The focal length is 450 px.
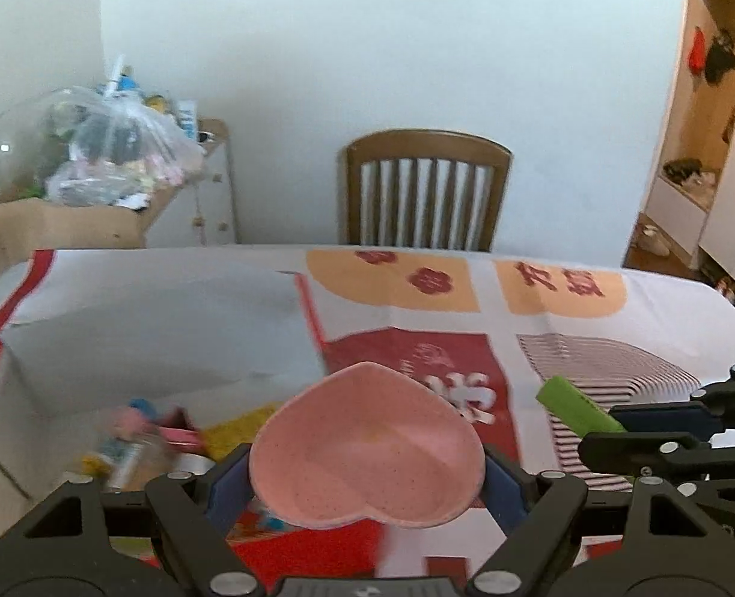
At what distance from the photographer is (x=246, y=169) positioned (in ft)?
3.852

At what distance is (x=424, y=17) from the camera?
958 mm

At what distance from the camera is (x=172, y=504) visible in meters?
0.082

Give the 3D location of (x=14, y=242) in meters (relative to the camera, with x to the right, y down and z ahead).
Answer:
(-0.591, -0.111, 0.583)

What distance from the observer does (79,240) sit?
60.0cm

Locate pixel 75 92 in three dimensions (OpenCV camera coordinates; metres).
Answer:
(-0.474, -0.352, 0.570)

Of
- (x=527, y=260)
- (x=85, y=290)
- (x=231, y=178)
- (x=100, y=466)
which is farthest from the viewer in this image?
(x=231, y=178)

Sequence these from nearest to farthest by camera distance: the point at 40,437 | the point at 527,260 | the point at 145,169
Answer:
the point at 40,437 < the point at 527,260 < the point at 145,169

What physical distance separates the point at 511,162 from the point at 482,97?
0.626 feet

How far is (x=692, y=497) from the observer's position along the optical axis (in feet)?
0.320

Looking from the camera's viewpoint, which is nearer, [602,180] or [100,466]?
[100,466]

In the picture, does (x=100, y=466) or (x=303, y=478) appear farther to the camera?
(x=100, y=466)

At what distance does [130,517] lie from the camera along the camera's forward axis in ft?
0.264

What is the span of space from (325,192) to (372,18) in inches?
19.50

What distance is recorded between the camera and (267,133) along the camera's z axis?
112.0 cm

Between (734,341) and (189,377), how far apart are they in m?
0.709

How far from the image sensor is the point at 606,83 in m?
1.038

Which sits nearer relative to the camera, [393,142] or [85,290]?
[85,290]

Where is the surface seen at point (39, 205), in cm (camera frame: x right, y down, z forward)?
(-51.2, -16.1, 56.2)

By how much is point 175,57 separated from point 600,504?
124.7 cm

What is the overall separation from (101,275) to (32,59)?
587 mm

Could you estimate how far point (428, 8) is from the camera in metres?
0.944

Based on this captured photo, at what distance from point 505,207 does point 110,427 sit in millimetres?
1177
